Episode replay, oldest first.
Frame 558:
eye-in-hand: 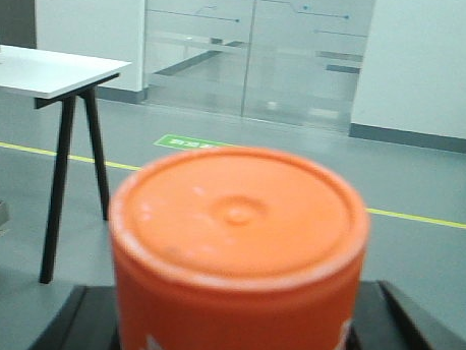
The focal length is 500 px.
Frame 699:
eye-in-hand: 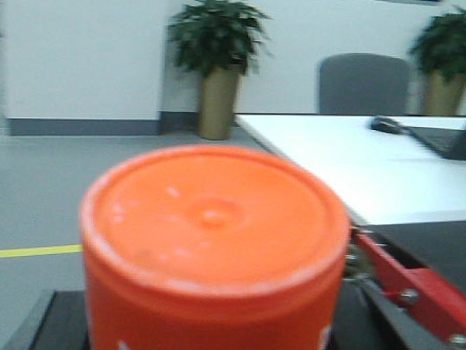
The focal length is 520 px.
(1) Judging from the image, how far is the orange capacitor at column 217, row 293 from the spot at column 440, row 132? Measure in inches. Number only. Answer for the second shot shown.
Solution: 63.8
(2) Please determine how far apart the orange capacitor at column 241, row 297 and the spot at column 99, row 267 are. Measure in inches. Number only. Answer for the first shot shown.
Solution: 77.5
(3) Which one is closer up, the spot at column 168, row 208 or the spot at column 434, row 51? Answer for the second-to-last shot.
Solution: spot at column 168, row 208
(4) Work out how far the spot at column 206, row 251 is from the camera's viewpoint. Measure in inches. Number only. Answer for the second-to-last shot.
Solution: 2.9
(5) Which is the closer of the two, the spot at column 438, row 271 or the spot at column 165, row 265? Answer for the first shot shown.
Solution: spot at column 165, row 265
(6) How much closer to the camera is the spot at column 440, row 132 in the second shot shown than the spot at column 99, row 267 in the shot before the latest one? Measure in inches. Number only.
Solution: 14.6
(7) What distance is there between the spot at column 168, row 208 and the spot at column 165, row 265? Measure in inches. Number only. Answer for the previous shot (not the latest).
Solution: 0.5
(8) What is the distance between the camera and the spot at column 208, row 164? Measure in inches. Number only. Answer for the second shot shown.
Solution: 3.9
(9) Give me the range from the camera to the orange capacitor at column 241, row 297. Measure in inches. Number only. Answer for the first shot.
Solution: 2.7
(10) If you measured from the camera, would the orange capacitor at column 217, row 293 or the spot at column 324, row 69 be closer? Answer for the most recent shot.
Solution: orange capacitor at column 217, row 293
